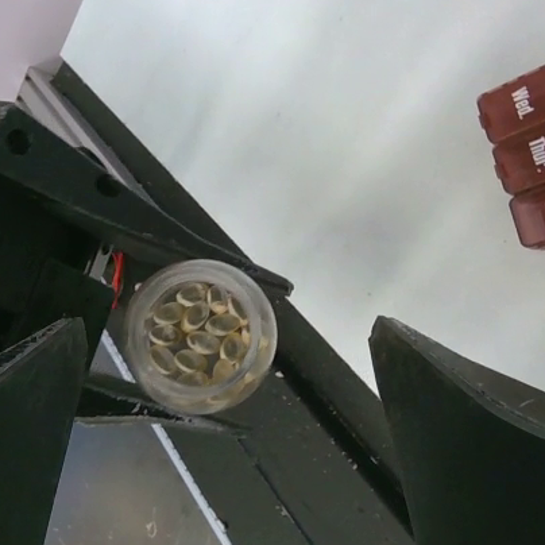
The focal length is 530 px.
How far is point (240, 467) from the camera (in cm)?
38.5
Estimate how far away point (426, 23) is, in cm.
32.3
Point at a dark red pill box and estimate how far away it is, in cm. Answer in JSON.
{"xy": [536, 97], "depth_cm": 25.7}
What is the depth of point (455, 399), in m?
0.096
